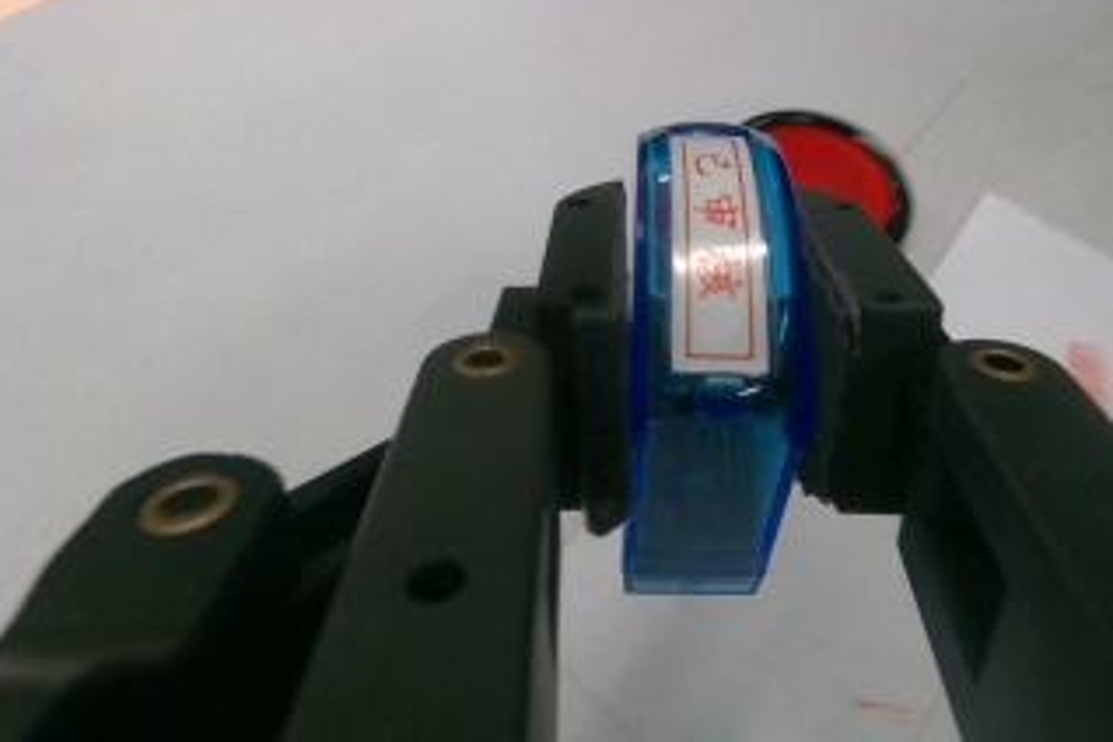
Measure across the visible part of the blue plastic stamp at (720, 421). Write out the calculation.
Physical span ≈ 7.1 cm
Edges: (715, 594), (730, 126)
Span in pixels = √((730 - 715)² + (594 - 126)²) = 468 px
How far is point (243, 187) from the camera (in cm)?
25.0
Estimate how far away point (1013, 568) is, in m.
0.063
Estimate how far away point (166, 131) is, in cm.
26.1
